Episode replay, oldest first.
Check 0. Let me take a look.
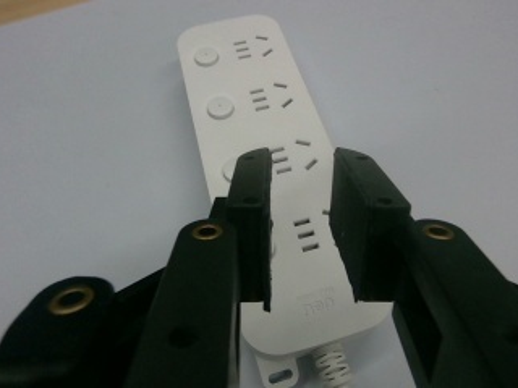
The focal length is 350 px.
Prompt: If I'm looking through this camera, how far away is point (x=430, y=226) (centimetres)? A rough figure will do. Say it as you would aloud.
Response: eight centimetres

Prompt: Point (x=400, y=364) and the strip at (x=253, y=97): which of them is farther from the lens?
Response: the strip at (x=253, y=97)

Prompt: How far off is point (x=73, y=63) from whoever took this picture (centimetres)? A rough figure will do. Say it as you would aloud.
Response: twenty-seven centimetres

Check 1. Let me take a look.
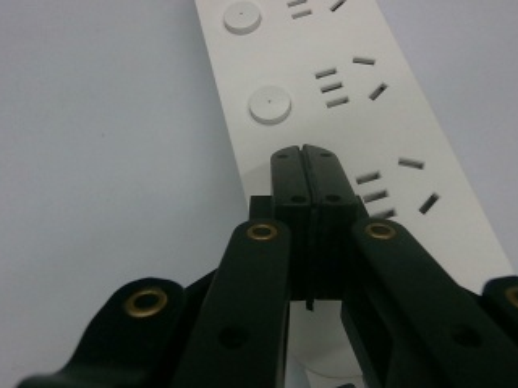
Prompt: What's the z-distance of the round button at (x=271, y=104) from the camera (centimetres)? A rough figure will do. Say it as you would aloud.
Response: twelve centimetres

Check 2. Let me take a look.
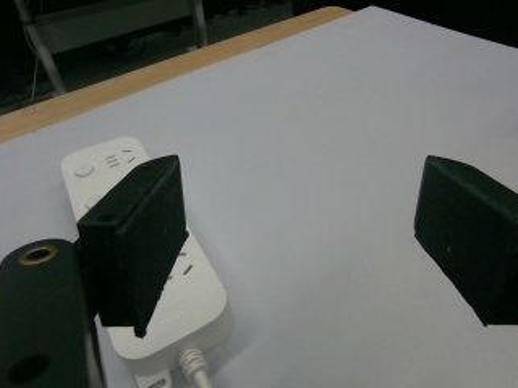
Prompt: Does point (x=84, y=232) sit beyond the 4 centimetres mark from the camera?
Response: yes

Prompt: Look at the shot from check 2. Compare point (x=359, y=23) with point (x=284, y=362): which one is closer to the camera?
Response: point (x=284, y=362)

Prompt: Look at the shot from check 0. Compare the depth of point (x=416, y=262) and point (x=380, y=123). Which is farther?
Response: point (x=380, y=123)

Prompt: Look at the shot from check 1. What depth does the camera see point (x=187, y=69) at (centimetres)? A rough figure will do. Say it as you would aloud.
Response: eighteen centimetres

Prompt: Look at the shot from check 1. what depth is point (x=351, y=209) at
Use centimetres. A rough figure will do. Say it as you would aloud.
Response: eight centimetres

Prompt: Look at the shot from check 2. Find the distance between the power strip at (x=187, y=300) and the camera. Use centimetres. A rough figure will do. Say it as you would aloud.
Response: twenty-one centimetres

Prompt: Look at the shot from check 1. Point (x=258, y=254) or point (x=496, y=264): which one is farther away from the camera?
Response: point (x=496, y=264)

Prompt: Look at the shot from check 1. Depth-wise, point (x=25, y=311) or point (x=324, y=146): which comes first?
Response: point (x=324, y=146)

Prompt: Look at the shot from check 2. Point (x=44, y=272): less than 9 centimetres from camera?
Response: yes

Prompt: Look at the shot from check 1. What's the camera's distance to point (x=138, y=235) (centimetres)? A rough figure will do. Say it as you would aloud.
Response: fifteen centimetres

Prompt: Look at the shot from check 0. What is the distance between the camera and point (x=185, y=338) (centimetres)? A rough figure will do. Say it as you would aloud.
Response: six centimetres

